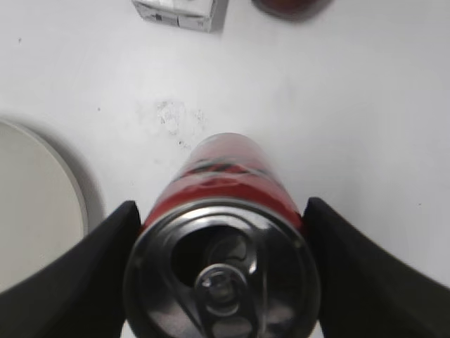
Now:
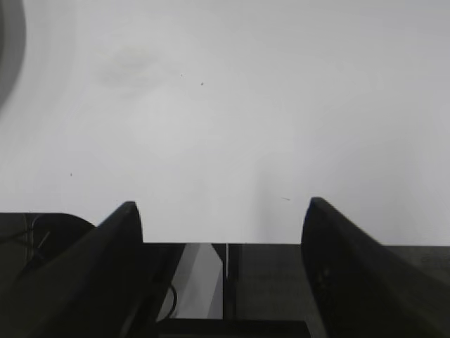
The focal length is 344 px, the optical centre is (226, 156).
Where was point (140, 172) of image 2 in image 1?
out of view
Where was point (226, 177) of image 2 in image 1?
out of view
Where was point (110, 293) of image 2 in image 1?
on the gripper
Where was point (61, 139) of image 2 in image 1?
out of view
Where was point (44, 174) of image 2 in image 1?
out of view
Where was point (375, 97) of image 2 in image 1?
out of view
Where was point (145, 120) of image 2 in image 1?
out of view
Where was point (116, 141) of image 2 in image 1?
out of view
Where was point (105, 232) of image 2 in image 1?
on the gripper
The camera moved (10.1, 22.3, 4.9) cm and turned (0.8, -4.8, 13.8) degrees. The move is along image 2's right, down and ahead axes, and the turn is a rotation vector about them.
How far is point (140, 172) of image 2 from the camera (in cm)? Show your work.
In image 1: out of view, so can't triangulate
Depth by eye ≈ 28.9 cm
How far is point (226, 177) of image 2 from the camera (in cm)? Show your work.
In image 1: out of view, so can't triangulate
Depth by eye ≈ 28.5 cm
